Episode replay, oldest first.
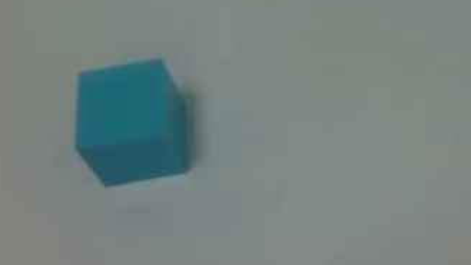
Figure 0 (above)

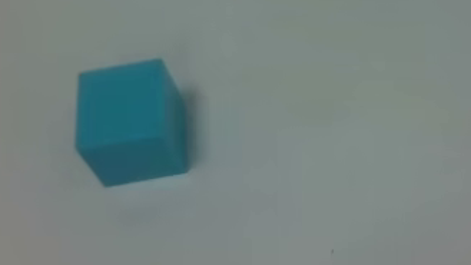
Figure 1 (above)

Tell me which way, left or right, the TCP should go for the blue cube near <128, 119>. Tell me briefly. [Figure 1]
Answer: The blue cube near <128, 119>? left.
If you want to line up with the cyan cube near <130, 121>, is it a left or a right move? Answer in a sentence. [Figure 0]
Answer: I'd say left.
